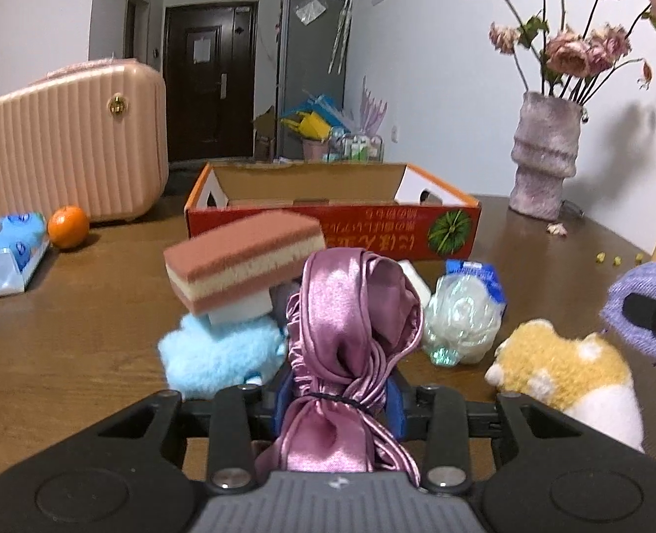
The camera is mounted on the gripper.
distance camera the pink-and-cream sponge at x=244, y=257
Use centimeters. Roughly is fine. 22 centimeters
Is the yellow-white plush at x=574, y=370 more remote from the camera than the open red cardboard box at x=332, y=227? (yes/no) no
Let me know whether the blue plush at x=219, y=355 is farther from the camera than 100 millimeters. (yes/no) yes
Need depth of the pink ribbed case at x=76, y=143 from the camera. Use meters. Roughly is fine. 0.42 meters
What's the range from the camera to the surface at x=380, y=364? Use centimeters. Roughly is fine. 12 centimeters
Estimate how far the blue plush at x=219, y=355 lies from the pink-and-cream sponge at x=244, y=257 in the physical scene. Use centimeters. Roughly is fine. 6 centimeters
